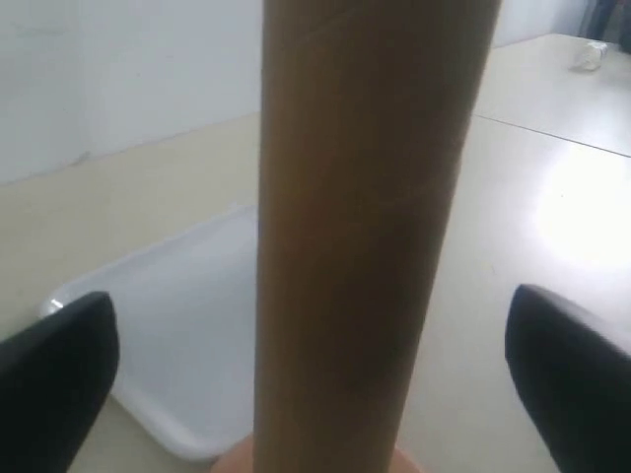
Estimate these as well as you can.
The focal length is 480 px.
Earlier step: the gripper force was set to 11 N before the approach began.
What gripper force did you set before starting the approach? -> The gripper force was set to 11 N.
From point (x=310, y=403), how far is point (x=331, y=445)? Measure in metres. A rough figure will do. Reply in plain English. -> The 3D distance between point (x=310, y=403) and point (x=331, y=445) comes to 0.02 m.
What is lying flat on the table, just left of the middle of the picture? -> A shallow white tray or lid
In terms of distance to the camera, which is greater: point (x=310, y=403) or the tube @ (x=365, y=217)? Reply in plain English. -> Out of point (x=310, y=403) and the tube @ (x=365, y=217), the one further from the camera is point (x=310, y=403).
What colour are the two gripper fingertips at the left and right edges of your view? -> The gripper fingertips are black.
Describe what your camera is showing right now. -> A tall brown cylinder stands close to the camera between two dark gripper fingertips, with a flat white tray-like object on a pale, shiny tabletop behind it.
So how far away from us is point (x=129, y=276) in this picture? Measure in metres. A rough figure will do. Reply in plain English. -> Looking through the camera, point (x=129, y=276) is about 0.40 m away.
